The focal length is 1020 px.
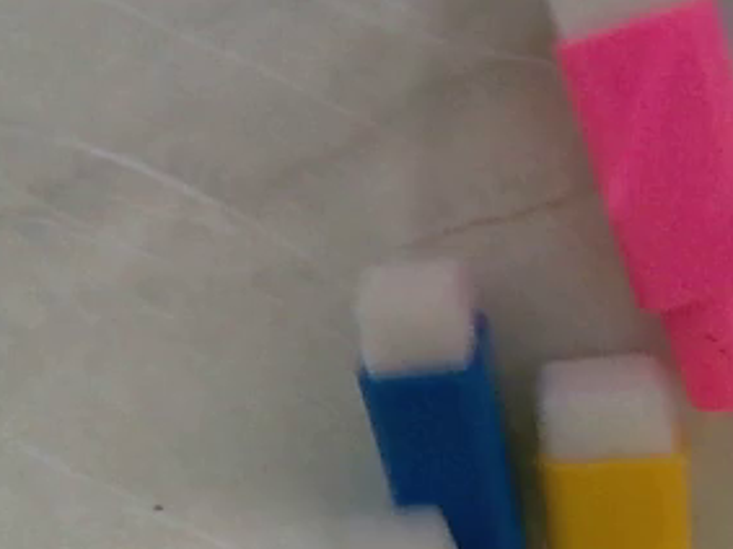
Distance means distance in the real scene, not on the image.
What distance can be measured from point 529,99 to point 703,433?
0.04m

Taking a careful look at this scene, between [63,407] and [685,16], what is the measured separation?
0.07m

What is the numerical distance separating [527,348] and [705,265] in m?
0.02

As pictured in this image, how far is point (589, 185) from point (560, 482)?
0.089ft

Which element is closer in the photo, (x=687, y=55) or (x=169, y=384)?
(x=687, y=55)

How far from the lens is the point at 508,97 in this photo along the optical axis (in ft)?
0.30

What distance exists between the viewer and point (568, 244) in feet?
0.31

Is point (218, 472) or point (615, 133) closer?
point (615, 133)

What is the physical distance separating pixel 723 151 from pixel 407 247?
0.101ft

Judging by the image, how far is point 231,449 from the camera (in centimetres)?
10.6

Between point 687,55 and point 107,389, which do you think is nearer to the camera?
point 687,55

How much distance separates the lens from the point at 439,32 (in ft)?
0.30

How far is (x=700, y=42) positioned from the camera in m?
0.08

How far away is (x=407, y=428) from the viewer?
0.09 m

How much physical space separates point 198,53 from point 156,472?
1.74 inches

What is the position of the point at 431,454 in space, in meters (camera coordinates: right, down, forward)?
(0.006, 0.016, 0.089)

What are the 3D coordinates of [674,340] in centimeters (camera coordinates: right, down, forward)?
(2.7, 0.6, 8.9)

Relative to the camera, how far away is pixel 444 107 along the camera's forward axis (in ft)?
0.31

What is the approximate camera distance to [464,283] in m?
0.09

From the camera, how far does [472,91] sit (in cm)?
9.3

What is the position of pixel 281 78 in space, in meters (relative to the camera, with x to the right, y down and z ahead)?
(-0.008, -0.018, 0.095)
